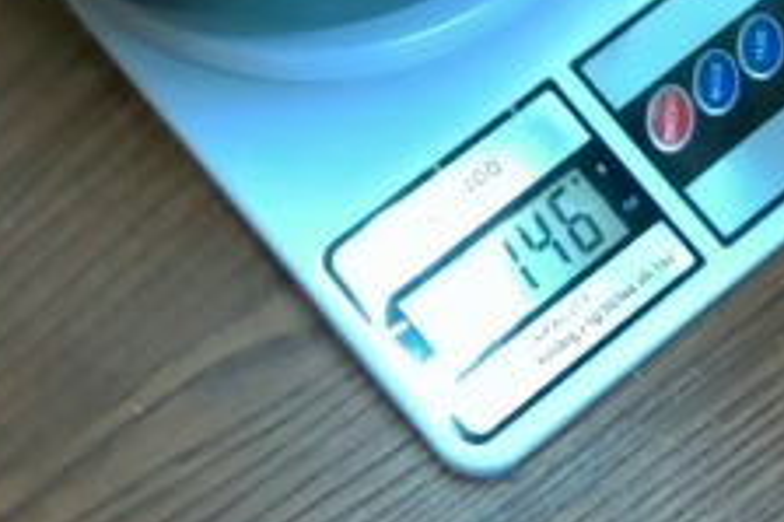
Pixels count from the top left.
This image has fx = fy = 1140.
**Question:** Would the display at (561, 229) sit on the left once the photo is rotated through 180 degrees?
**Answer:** yes

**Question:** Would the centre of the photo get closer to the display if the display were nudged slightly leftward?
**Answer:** yes

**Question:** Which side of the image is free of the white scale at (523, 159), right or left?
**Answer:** left

